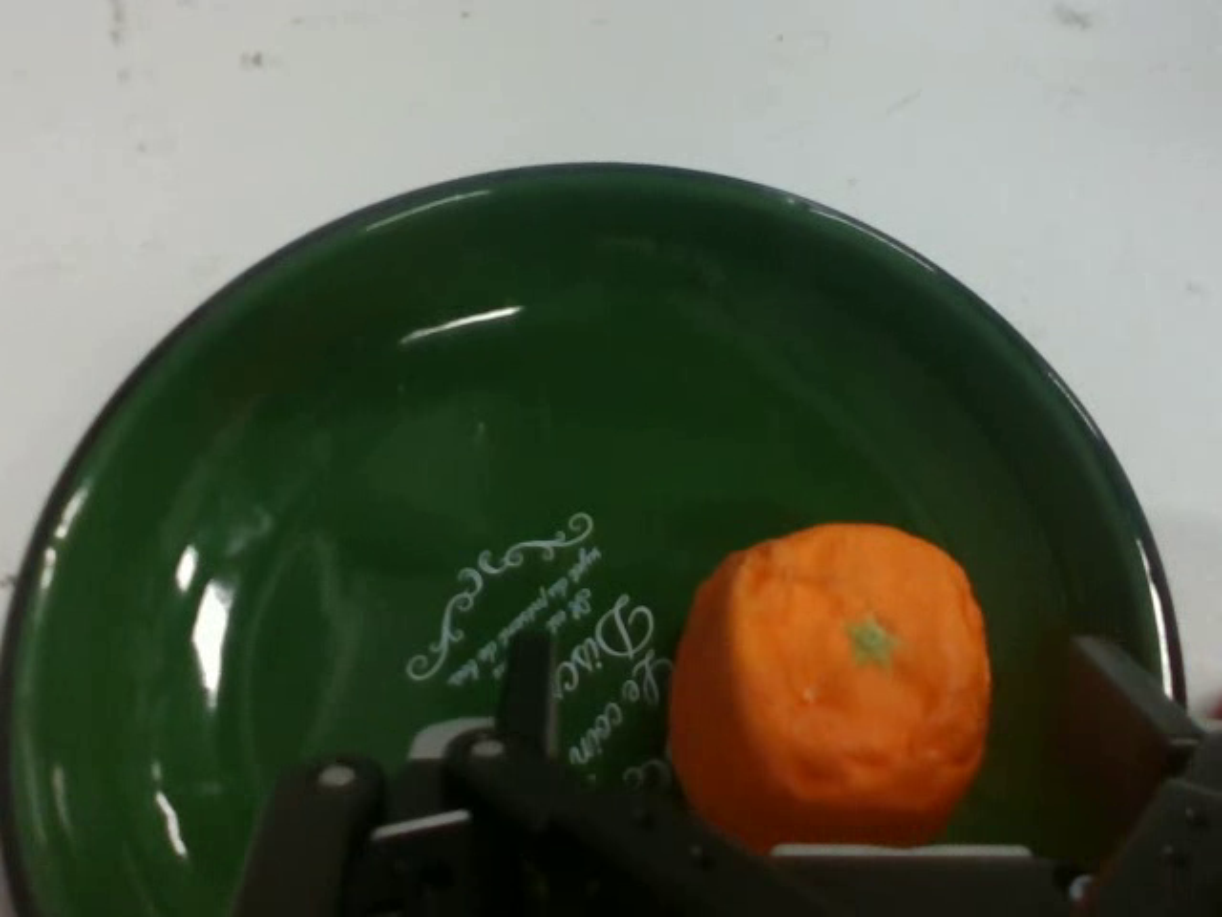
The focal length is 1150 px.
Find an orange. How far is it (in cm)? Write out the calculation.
Location: (835, 677)
Edge pixels: (671, 692), (989, 680)
Apparent size = sqrt((989 - 671)^2 + (692 - 680)^2) = 318 px
Actual size ≈ 5.9 cm
Distance from the camera = focal length * actual size / apparent size = 1150 * 5.9 / 318 = 21.3 cm
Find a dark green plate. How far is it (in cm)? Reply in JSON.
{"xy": [480, 383], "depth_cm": 27.0}
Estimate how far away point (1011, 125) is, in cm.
31.5
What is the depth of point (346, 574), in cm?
25.1
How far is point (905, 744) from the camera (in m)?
0.189
